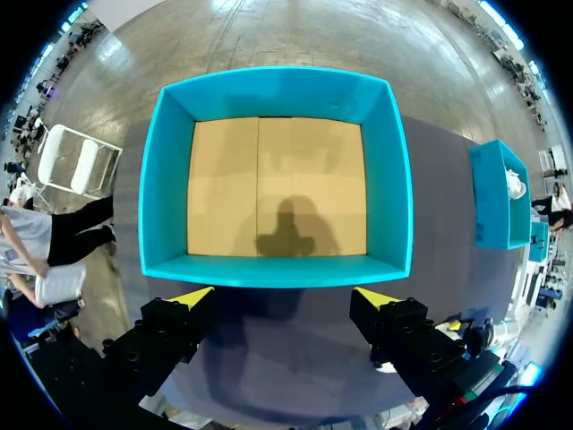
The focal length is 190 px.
Comparing how far pixel (x=345, y=236) and pixel (x=291, y=72) are from the camera, the nearer is pixel (x=291, y=72).
The camera sees pixel (x=193, y=74) at a depth of 14 inches.
In camera coordinates, pixel (x=330, y=234) has a depth of 14 inches.
Relative to the camera, pixel (x=201, y=211) sits at a depth of 14 inches.
Judging by eye, pixel (x=436, y=291) is 14 inches from the camera.
